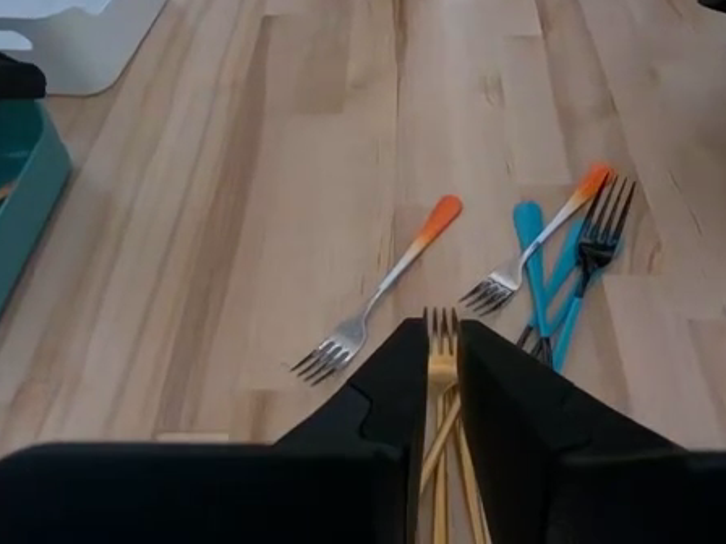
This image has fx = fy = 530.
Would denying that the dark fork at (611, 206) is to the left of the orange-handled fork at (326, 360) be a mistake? no
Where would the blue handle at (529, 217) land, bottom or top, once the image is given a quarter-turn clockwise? bottom
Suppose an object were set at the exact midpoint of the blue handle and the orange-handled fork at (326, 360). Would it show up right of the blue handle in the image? no
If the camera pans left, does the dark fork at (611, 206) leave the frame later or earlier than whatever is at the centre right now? earlier
